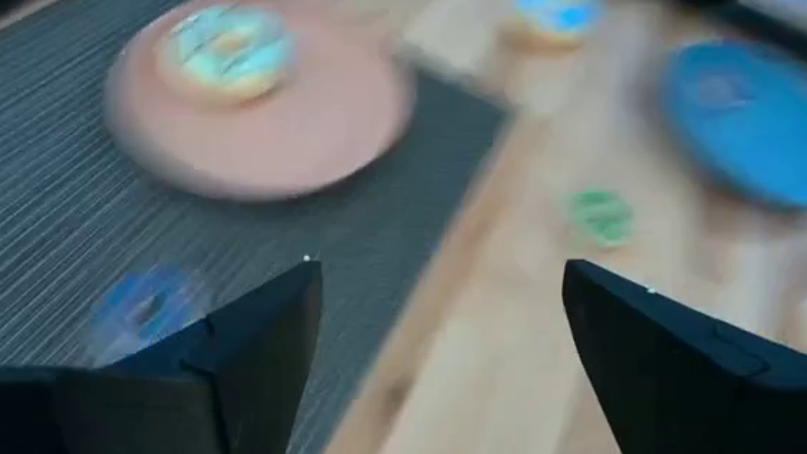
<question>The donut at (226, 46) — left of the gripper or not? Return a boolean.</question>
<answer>true</answer>
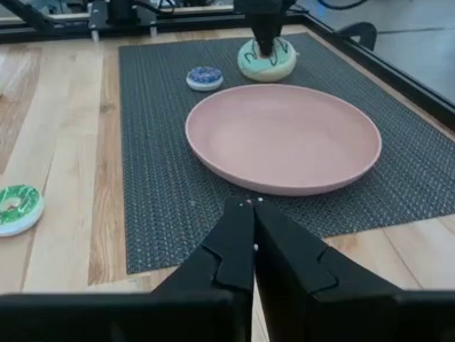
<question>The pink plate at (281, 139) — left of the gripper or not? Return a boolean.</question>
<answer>false</answer>
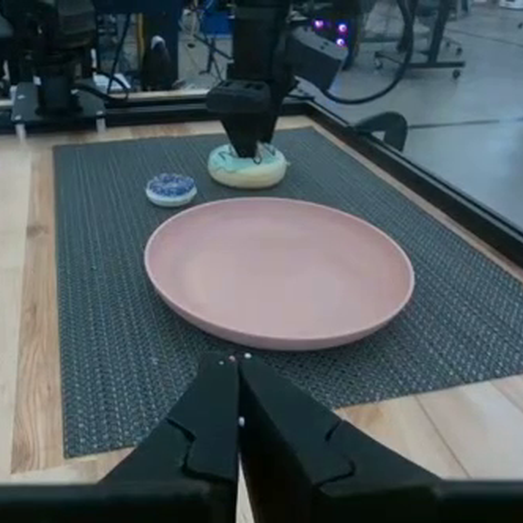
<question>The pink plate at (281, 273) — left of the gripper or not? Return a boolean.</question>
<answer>false</answer>
